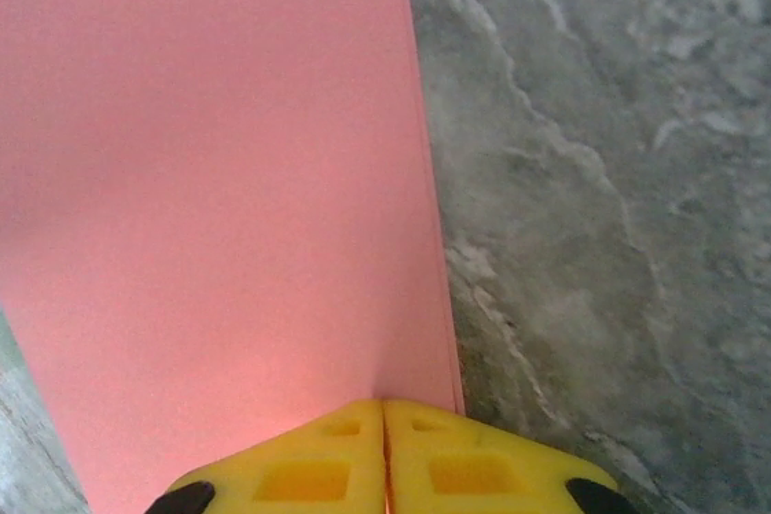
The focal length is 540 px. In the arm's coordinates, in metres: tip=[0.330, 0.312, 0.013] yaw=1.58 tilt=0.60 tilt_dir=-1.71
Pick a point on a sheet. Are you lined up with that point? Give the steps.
Sheet: pixel (193, 165)
Where the gripper would land, going straight down: (392, 423)
Error right in the image ≈ -0.035 m
Error up in the image ≈ 0.043 m
Image right, in the arm's axes = (cos(yaw), sin(yaw)) = (cos(1.58), sin(1.58)) = (-0.009, 1.000)
Image up, in the arm's axes = (-sin(yaw), cos(yaw)) = (-1.000, -0.009)
Move = error right × image right + error up × image up = -0.035 × (-0.009, 1.000) + 0.043 × (-1.000, -0.009) = (-0.043, -0.035) m
Goal = tip + move = (0.330, 0.312) + (-0.043, -0.035) = (0.287, 0.277) m
Length of the move = √((-0.043)² + (-0.035)²) = 0.055 m
Lined up (within 0.02 m)? 0.055 ≥ 0.02, so no
